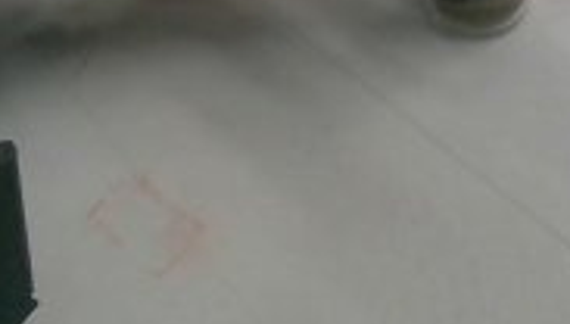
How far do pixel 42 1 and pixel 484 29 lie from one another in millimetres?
219

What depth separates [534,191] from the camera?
23.1cm

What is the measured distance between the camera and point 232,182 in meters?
0.258

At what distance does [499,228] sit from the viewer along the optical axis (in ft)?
0.742

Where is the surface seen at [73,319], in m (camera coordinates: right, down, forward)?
(-0.073, 0.054, 0.240)

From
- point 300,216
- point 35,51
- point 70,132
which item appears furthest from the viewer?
point 35,51

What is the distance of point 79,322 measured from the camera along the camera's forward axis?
0.238 meters

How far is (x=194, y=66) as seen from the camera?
29.6cm

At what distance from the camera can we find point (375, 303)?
22.1 centimetres

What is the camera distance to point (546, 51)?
0.263 metres

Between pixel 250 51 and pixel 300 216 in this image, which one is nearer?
pixel 300 216

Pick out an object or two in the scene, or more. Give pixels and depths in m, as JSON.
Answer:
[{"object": "faint red square", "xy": [147, 222], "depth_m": 0.256}]

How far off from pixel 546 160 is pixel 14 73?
23.6 centimetres

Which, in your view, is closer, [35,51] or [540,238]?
[540,238]

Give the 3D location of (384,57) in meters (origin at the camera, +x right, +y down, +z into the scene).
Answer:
(0.041, -0.043, 0.277)

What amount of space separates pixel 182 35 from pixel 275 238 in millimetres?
117

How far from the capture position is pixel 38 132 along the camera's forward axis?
0.293 meters

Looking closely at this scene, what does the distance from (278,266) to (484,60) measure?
0.116m
